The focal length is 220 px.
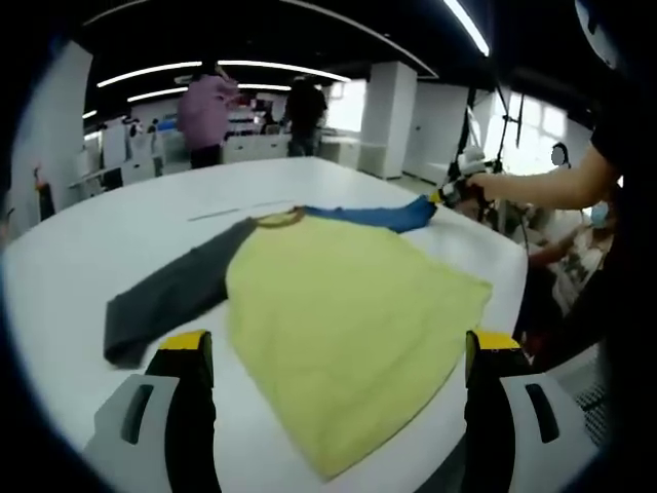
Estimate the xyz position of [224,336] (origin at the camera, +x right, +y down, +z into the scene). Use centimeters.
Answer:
(-12.3, 10.3, 19.8)

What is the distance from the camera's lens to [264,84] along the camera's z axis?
466.5 cm

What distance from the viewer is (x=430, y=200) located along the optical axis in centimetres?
53.1

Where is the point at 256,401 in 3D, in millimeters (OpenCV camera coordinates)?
(-72, 141, 144)

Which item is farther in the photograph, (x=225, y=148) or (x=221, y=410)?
(x=225, y=148)

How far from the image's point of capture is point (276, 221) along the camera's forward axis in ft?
1.412

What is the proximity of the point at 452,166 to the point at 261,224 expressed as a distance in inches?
31.08

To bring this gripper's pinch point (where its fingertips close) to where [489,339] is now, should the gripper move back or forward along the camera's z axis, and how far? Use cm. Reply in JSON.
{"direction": "back", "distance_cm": 5.0}

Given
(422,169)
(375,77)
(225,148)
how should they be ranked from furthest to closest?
(422,169) > (375,77) > (225,148)

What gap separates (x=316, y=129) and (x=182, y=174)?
1.805 m

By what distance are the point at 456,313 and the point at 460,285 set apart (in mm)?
74

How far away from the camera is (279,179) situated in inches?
28.70

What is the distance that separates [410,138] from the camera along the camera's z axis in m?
4.730

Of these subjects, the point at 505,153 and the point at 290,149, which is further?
the point at 505,153

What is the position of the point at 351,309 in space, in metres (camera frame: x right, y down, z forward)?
(0.017, 0.084, 0.259)

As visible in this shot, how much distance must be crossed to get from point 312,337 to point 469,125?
90.3 centimetres

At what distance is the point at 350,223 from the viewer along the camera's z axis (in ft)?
1.520

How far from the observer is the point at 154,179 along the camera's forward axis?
2.287 ft

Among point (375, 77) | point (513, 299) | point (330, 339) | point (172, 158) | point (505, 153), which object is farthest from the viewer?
point (375, 77)

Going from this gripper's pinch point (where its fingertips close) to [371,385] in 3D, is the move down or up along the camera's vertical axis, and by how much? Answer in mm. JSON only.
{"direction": "down", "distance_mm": 86}

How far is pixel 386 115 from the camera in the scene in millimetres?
3880

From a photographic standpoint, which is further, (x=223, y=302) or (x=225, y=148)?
(x=225, y=148)

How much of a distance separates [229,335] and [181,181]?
0.747 metres

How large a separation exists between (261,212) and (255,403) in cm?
40.8

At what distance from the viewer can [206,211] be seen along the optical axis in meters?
0.452

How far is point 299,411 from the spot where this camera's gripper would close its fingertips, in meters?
0.101

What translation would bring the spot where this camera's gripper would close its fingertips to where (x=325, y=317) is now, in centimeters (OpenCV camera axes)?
(-1.1, 3.8, 11.8)
